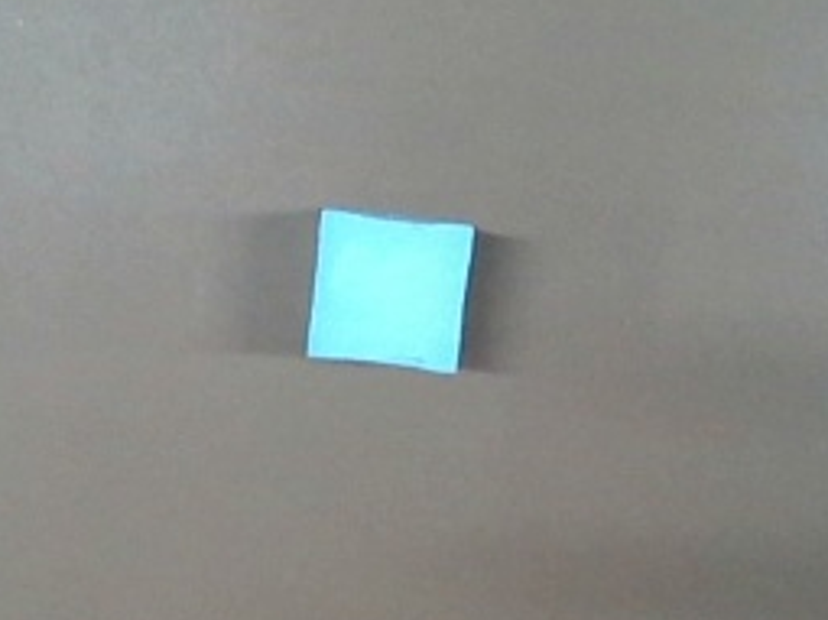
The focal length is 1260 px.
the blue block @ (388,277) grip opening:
60 mm
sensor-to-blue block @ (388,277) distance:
501 mm
